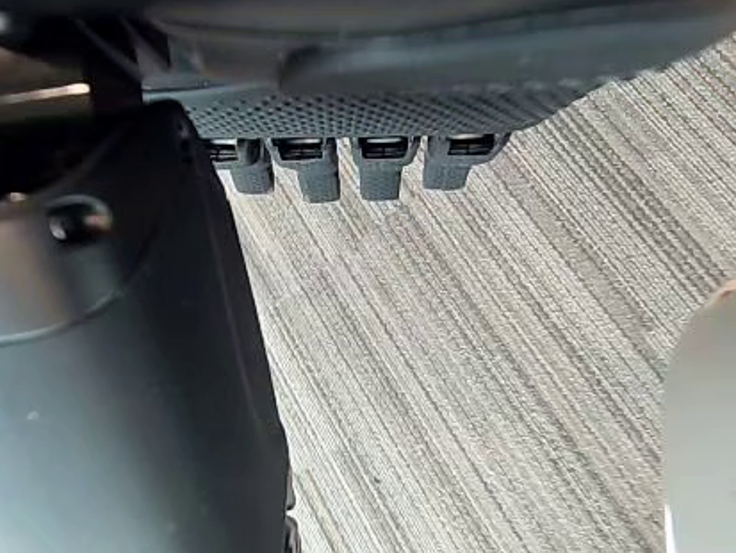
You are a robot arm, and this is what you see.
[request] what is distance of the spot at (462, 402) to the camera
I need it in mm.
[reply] 585 millimeters
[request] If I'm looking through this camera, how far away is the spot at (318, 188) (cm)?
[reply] 13.6 centimeters
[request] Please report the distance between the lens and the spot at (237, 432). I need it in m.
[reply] 0.065 meters
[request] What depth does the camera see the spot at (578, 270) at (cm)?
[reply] 56.3 centimeters
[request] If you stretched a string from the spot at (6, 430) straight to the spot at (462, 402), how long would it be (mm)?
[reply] 569 millimeters
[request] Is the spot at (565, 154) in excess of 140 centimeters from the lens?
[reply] Nope
